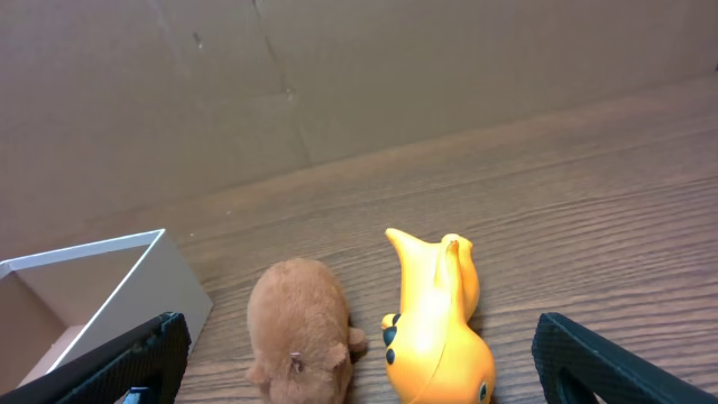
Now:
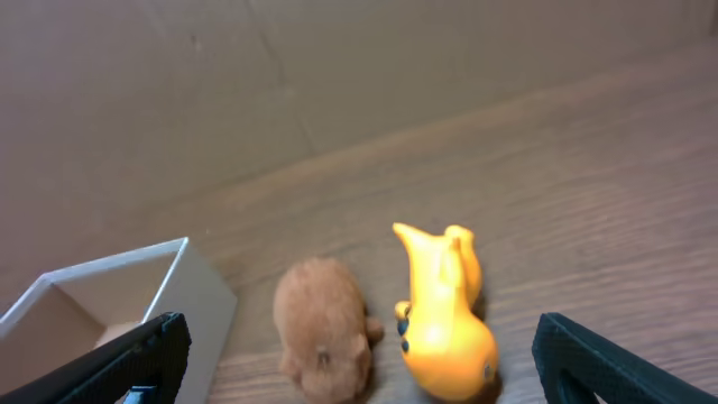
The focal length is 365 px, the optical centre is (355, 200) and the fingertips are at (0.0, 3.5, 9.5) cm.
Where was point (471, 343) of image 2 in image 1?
[466, 357]
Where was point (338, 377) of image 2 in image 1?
[311, 389]
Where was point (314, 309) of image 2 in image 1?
[292, 308]
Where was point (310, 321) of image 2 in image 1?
[285, 321]
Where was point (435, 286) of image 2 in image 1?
[429, 292]
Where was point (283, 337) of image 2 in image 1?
[253, 338]
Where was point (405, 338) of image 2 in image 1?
[391, 347]
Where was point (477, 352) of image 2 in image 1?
[472, 368]
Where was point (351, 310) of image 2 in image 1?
[333, 314]
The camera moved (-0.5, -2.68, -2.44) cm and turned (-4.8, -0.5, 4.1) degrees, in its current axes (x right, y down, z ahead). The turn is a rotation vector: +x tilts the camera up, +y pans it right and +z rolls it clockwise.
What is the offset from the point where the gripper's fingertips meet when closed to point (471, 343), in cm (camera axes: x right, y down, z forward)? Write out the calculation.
Match in image 1: (466, 357)
Lens distortion: small
With the camera's turn undone = (466, 357) rotated by (4.8, 0.5, -4.1) degrees = (476, 314)
Shift in y = 314 - 343 = -29 px
Pixels from centre = 314 - 200 = 114 px
Depth = (focal length * move down - pixels from centre * move ahead) / shift = (365 * (-2.68) - 114 * (-2.44)) / (-29) = (-978.2 - (-278.16)) / (-29) = -700.04 / (-29) = 24.1 cm
Right of the camera = (x - centre x) * depth / focal length = (471 - 355) * 24.1 / 365 = 7.7 cm
Down from the camera = (y - centre y) * depth / focal length = (343 - 200) * 24.1 / 365 = 9.4 cm
From the fingertips = (right, down, depth) - fingertips = (7.7, 9.4, 24.1) - (0.0, 3.5, 9.5) = (7.7, 5.9, 14.6) cm
If I closed now, would that point be between the fingertips? no
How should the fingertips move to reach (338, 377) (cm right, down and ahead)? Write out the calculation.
Match in image 1: (311, 389)
Lens distortion: small
With the camera's turn undone = (311, 389) rotated by (4.8, 0.5, -4.1) degrees = (328, 354)
Shift in y = 354 - 377 = -23 px
Pixels from centre = 354 - 200 = 154 px
Depth = (focal length * move down - pixels from centre * move ahead) / shift = (365 * (-2.68) - 154 * (-2.44)) / (-23) = (-978.2 - (-375.76)) / (-23) = -602.44 / (-23) = 26.2 cm
Right of the camera = (x - centre x) * depth / focal length = (338 - 355) * 26.2 / 365 = -1.2 cm
Down from the camera = (y - centre y) * depth / focal length = (377 - 200) * 26.2 / 365 = 12.7 cm
From the fingertips = (right, down, depth) - fingertips = (-1.2, 12.7, 26.2) - (0.0, 3.5, 9.5) = (-1.2, 9.2, 16.7) cm
If I closed now, would that point be between the fingertips? no
